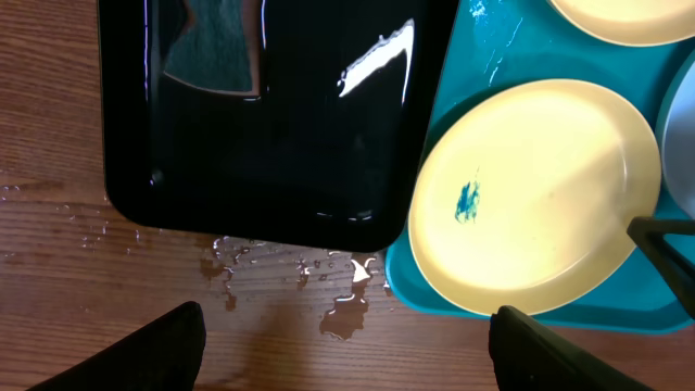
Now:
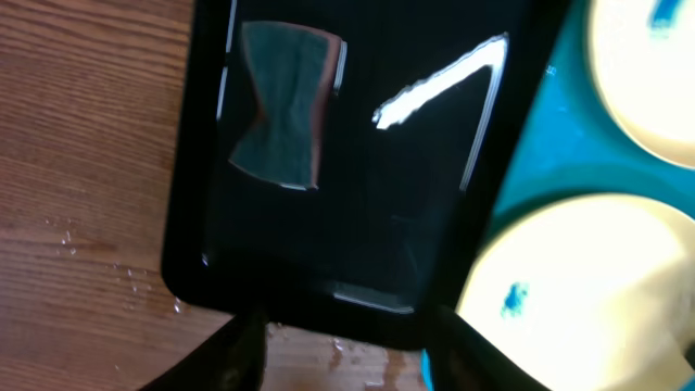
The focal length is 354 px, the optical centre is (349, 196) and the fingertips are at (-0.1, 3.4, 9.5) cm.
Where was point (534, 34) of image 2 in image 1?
out of view
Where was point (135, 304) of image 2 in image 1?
[94, 242]
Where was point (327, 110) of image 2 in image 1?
[262, 7]
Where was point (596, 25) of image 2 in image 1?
out of view
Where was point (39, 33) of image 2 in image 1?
out of view
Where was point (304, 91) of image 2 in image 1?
out of view
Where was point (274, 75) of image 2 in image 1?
out of view
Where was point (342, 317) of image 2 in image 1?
[303, 228]
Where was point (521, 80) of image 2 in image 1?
out of view
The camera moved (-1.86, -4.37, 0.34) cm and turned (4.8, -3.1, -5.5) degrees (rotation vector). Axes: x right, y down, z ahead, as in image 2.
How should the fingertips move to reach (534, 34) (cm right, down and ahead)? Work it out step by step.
In image 1: out of view, so can't triangulate
Depth ≈ 20.5 cm
Right of the camera ≈ 10.9 cm
Down from the camera ≈ -9.5 cm
From the fingertips = (right, down, depth) - fingertips = (10.9, -9.5, 20.5) - (-0.1, 3.4, 9.5) = (11.0, -12.9, 11.0) cm
Is that point where the fingertips would close? no
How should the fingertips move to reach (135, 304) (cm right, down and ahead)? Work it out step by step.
In image 1: (94, 242)
Lens distortion: small
Corrected for the turn = (94, 242) rotated by (-4.8, 3.1, 5.5) degrees = (115, 247)
Shift in y = 247 - 304 = -57 px
Pixels from centre = 247 - 196 = 51 px
Depth = (focal length × move down - pixels from centre × move ahead) / shift = (354 × (-4.37) - 51 × 0.34) / (-57) = (-1546.98 - 17.34) / (-57) = -1564.32 / (-57) = 27.4 cm
Right of the camera ≈ -16.8 cm
Down from the camera ≈ 8.5 cm
From the fingertips = (right, down, depth) - fingertips = (-16.8, 8.5, 27.4) - (-0.1, 3.4, 9.5) = (-16.7, 5.1, 17.9) cm
Is that point where the fingertips would close? no
